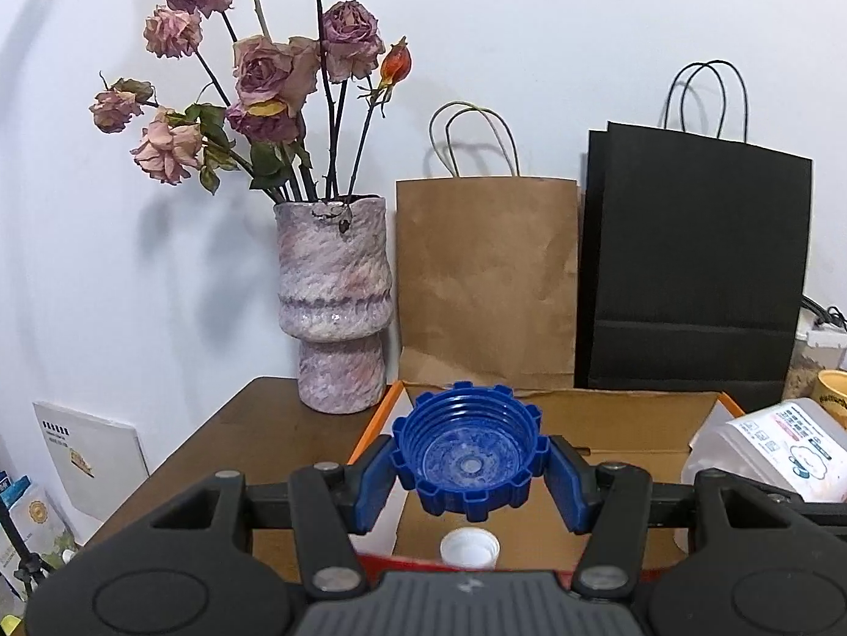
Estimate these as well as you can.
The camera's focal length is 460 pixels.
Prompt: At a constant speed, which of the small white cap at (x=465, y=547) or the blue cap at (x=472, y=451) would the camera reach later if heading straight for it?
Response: the small white cap

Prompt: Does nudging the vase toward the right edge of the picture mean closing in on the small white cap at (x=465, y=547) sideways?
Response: yes

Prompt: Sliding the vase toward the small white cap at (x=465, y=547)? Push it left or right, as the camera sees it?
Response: right

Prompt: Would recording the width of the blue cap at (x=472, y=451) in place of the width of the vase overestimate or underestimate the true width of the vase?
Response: underestimate

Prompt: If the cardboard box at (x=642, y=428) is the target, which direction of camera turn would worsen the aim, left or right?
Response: left

